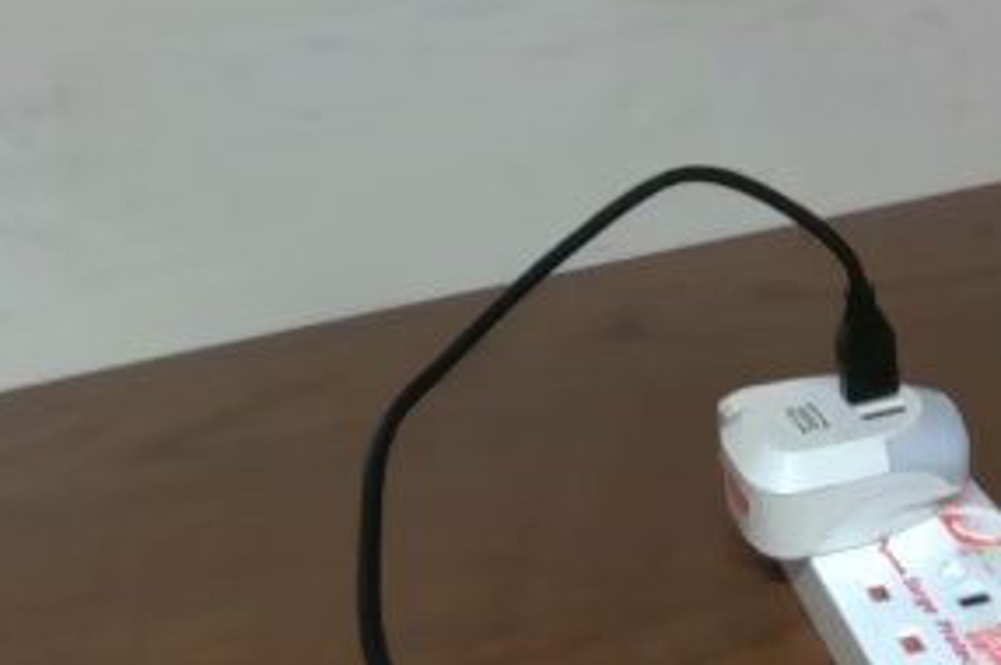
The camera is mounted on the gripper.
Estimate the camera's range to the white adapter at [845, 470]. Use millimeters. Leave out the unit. 324
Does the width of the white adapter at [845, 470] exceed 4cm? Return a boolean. true
